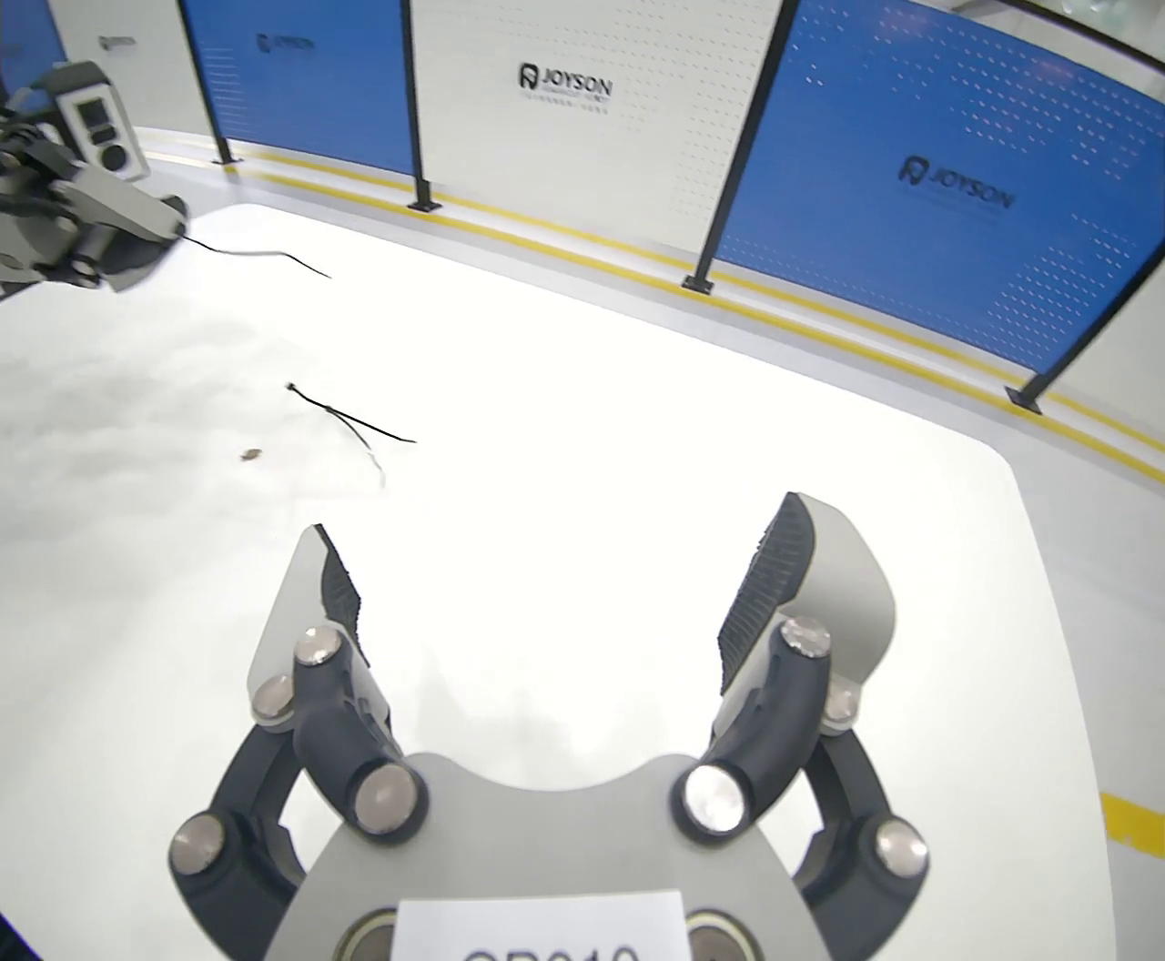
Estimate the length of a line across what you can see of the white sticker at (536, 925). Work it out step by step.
Physical size: about 3.3 cm
Edge pixels: (396, 925), (685, 925)
Apparent size = 685 - 396 = 289 px
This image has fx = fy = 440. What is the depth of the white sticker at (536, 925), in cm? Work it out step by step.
Distance from the camera = focal length * physical size / apparent size = 440 * 3.3 / 289 = 5.0 cm
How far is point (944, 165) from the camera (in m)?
1.343
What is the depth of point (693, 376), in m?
0.427
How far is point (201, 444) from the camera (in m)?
0.310
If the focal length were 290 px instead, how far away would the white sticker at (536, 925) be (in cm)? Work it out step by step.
Distance from the camera = focal length * physical size / apparent size = 290 * 3.3 / 289 = 3.3 cm
